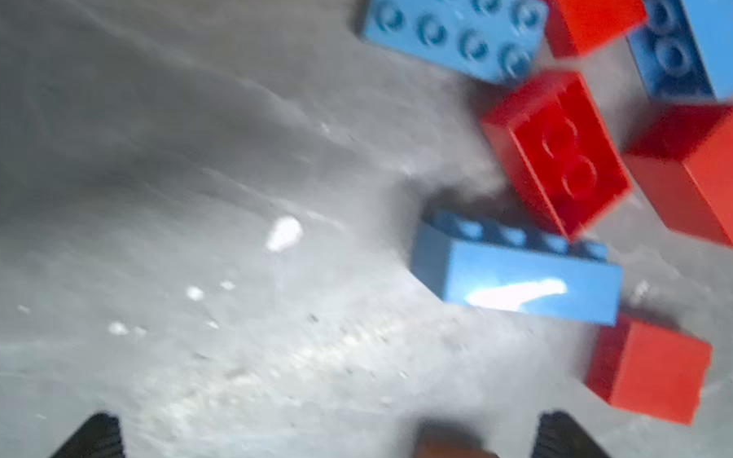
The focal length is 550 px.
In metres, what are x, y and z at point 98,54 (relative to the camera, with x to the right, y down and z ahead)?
(-0.089, -0.054, 0.171)

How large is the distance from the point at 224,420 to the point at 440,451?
8.1 centimetres

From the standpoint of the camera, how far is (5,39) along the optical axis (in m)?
0.164

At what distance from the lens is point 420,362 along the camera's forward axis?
8.56 inches

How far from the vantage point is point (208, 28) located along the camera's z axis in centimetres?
17.6

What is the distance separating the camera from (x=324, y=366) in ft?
0.686

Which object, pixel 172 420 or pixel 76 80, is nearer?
pixel 76 80

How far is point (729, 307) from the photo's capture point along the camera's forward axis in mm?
245

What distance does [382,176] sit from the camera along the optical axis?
0.200 meters

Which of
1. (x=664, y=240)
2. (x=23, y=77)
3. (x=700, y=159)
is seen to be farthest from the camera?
(x=664, y=240)

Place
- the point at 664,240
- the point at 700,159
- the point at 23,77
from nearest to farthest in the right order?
the point at 23,77 < the point at 700,159 < the point at 664,240

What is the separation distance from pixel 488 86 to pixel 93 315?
0.159 metres

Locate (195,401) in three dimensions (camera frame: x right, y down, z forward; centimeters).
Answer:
(-6.1, 5.4, 20.1)

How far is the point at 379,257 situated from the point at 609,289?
80 mm

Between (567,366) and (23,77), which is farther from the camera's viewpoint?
(567,366)

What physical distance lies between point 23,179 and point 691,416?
259mm

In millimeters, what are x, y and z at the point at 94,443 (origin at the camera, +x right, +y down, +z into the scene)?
(-42, 30, 89)

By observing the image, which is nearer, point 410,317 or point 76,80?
point 76,80

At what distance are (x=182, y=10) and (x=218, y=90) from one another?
28 millimetres

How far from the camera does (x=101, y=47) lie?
170 mm

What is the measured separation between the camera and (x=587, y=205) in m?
0.201

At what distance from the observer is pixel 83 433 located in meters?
0.091

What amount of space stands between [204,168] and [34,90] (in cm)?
5.9
